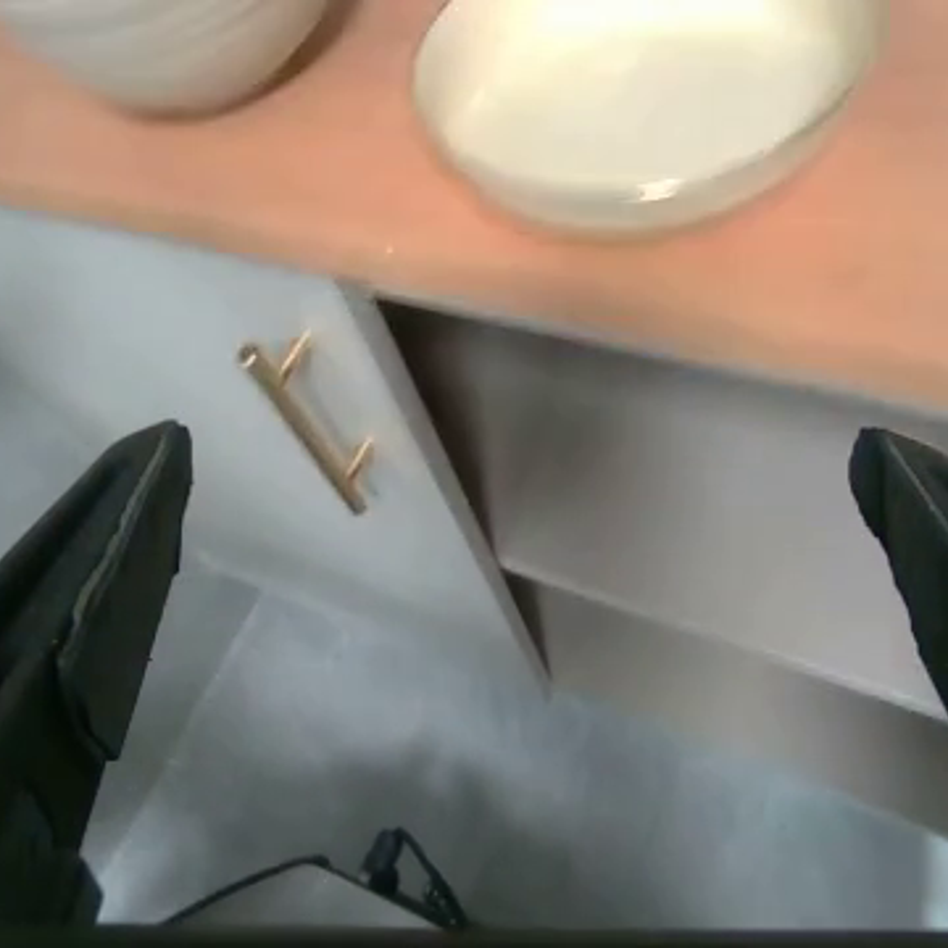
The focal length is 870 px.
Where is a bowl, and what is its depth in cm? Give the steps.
Location: (622, 114)
Edge pixels: (420, 118), (836, 118)
Apparent span = 836 - 420 = 416 px
Real span ≈ 13.6 cm
Depth = focal length · real span / apparent span = 870 · 13.6 / 416 = 28.4 cm
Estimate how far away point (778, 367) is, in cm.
23.4
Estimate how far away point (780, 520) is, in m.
0.594
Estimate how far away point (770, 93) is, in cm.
28.2
